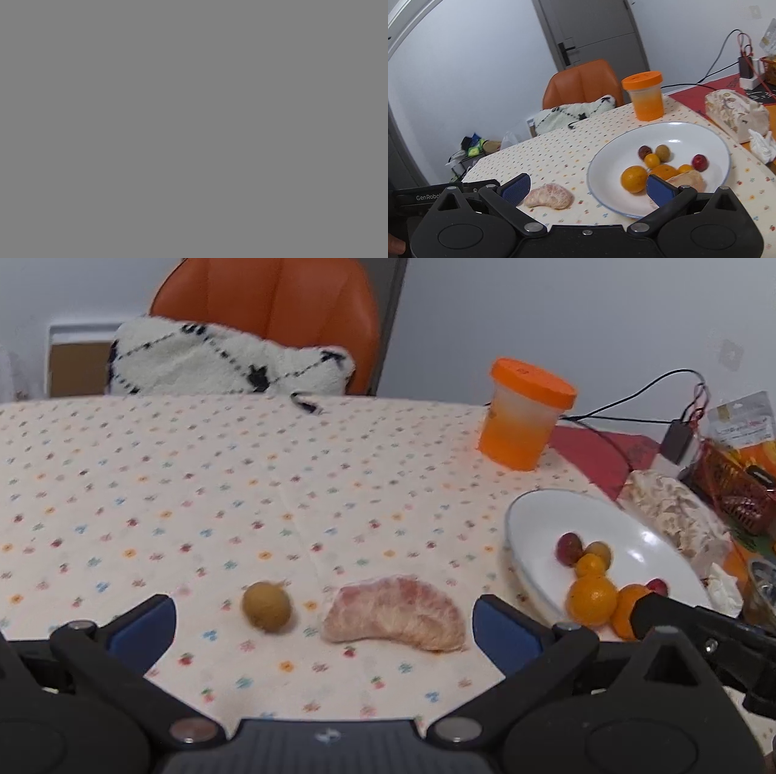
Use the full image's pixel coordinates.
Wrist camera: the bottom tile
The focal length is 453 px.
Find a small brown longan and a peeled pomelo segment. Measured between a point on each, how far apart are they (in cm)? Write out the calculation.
Small brown longan: at (266, 608), depth ≈ 22.5 cm
Peeled pomelo segment: at (395, 623), depth ≈ 24.4 cm
Offset in the image plane ≈ 7.0 cm
Depth offset = 24.4 − 22.5 = 1.9 cm
Straight-line distance = √(offset in the image plane² + depth offset²) = √(7.0² + 1.9²) = 7.3 cm
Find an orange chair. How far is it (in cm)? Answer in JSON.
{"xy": [269, 312], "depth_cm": 88.8}
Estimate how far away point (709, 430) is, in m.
0.61
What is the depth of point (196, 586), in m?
0.25
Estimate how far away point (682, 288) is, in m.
0.66
